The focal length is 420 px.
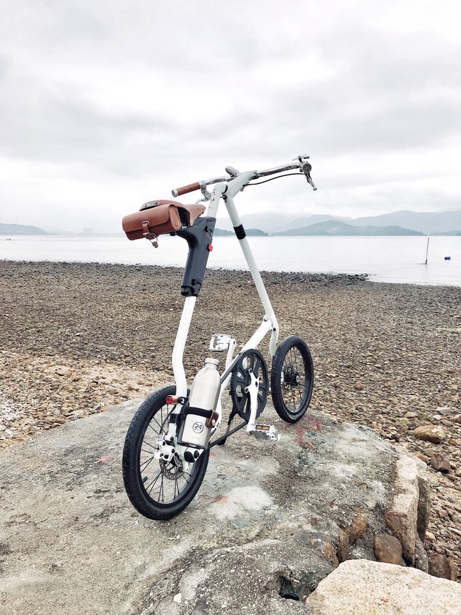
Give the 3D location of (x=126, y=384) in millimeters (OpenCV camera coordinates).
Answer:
(-1592, 1188, 6469)

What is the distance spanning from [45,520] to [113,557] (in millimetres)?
658

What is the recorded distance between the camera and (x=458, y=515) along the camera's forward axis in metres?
4.03

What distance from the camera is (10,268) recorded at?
26.8 m

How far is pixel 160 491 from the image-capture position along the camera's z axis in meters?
2.97

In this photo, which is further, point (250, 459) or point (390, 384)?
point (390, 384)

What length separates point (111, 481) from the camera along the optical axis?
326cm

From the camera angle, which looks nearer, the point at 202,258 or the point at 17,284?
the point at 202,258

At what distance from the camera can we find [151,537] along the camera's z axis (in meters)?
2.63

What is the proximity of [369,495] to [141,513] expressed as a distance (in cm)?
171

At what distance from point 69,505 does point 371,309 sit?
13.4 m

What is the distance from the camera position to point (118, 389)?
6.21 metres

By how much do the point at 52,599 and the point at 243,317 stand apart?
33.4 feet

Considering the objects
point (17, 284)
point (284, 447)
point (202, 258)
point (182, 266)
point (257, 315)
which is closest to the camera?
point (202, 258)

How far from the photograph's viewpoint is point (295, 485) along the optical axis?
128 inches

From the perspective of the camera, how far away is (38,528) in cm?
275

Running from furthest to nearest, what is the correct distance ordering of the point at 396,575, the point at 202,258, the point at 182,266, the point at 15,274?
the point at 182,266
the point at 15,274
the point at 202,258
the point at 396,575

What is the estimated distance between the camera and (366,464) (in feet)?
11.8

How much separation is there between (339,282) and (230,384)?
70.8 ft

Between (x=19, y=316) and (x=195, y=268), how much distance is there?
981 cm

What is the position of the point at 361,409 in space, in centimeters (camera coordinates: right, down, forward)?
(188, 146, 605)

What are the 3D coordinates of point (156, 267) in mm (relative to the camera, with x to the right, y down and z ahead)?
(-5822, -3169, 33031)

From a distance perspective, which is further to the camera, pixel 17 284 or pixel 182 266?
pixel 182 266
